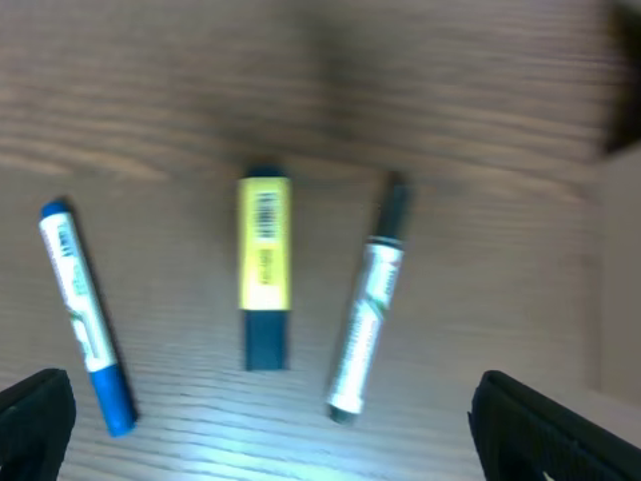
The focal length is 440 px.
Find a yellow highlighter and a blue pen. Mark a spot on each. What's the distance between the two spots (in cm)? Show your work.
Yellow highlighter: pixel (263, 187), depth ≈ 24.8 cm
Blue pen: pixel (59, 233), depth ≈ 25.1 cm
Difference in the image plane ≈ 12.1 cm
Depth difference = 25.1 − 24.8 = 0.3 cm
Total distance = √(difference in the image plane² + depth difference²) = √(12.1² + 0.3²) = 12.1 cm
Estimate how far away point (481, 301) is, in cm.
25.2
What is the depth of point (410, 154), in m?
0.262
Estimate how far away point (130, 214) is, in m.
0.265
